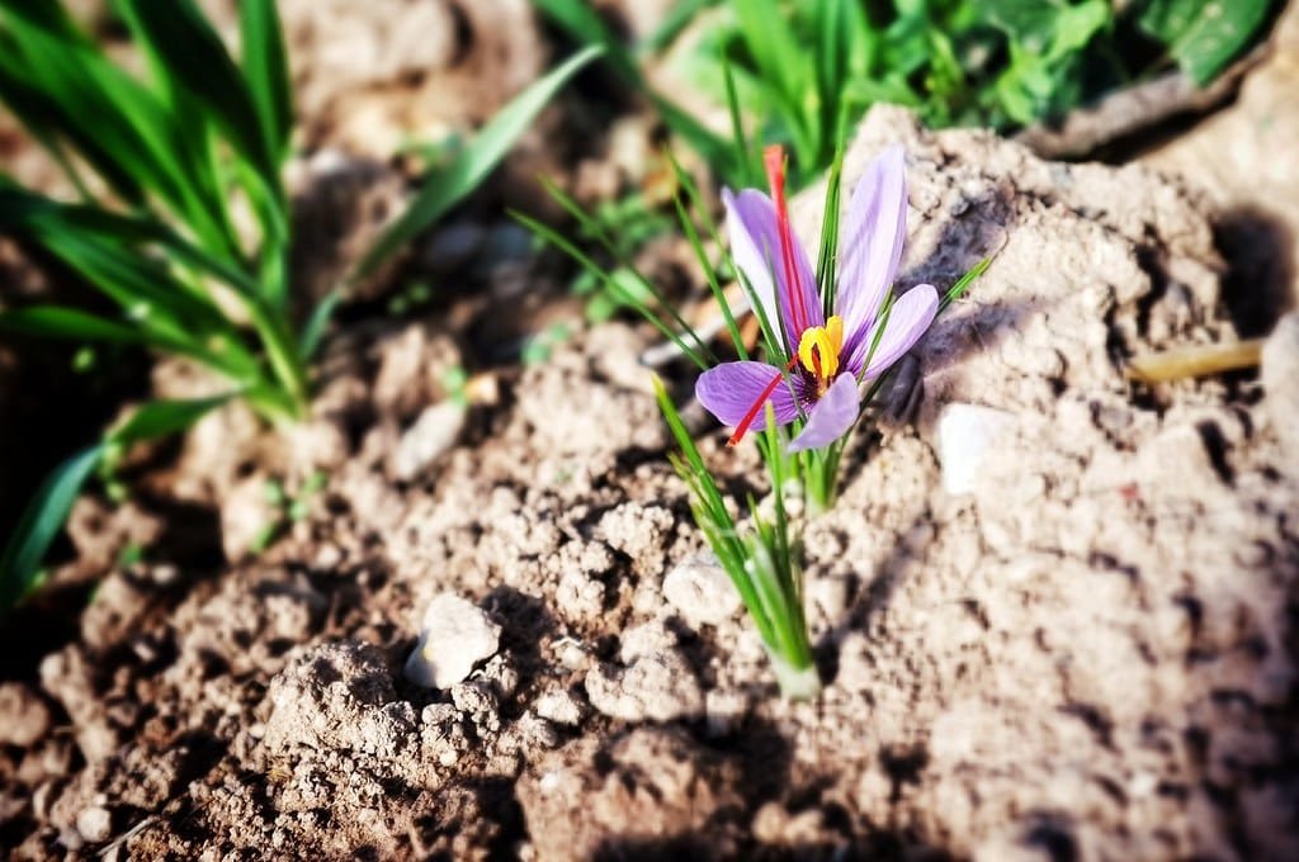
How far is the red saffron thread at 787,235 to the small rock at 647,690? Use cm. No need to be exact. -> 7 cm
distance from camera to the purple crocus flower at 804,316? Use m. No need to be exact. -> 0.16 m
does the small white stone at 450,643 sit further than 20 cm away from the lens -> no
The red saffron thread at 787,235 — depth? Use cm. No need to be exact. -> 16 cm
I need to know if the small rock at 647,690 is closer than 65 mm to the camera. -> no
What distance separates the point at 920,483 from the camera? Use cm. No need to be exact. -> 17 cm
